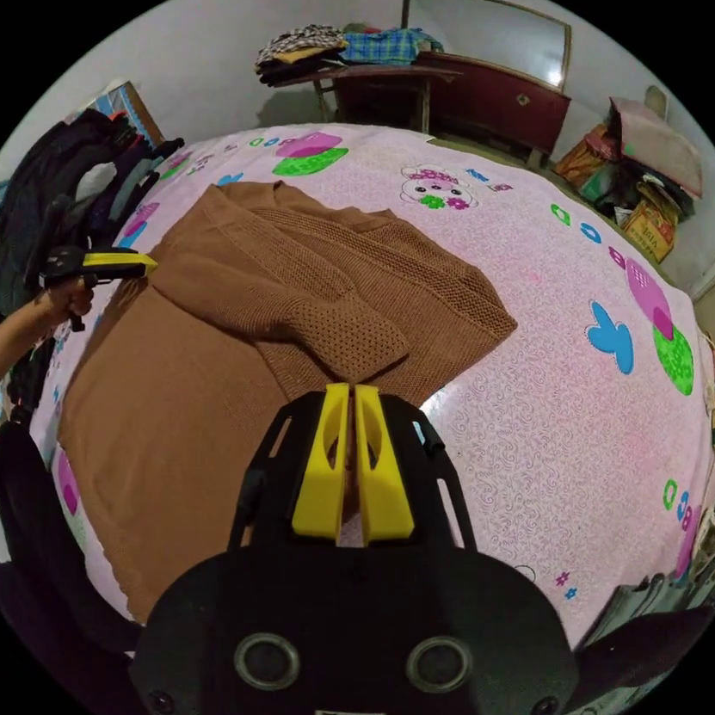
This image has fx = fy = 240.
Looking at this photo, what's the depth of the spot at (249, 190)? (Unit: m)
0.374 m
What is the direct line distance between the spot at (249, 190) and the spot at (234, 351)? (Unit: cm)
33.3 cm
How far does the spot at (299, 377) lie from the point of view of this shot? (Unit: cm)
23.8 cm
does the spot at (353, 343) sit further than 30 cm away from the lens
no
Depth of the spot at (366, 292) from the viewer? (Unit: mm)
257 mm
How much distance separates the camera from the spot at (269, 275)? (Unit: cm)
27.7 cm
